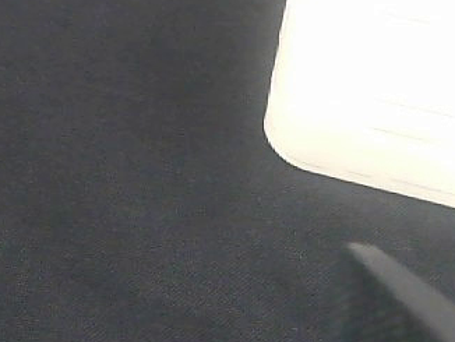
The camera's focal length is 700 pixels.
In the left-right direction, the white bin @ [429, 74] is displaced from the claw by 14 cm to the right.
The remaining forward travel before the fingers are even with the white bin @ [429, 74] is 21 cm.
